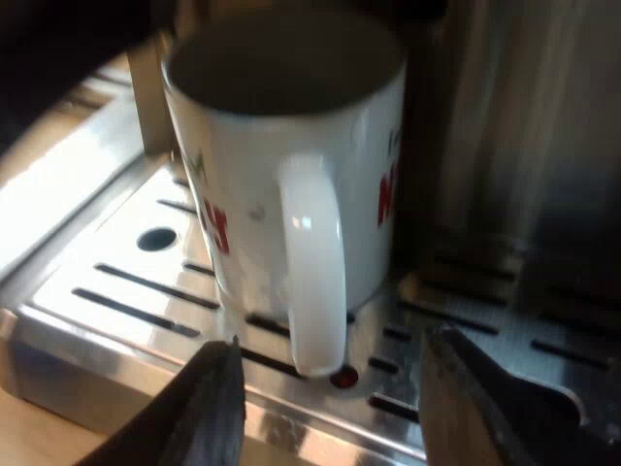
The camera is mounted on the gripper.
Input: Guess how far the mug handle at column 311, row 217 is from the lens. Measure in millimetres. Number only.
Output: 159
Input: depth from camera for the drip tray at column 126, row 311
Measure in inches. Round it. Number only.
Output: 10
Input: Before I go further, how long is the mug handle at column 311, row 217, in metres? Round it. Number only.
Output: 0.07
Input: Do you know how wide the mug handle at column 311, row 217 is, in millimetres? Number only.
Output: 15
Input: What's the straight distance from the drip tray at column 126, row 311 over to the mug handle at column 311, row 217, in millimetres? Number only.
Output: 120
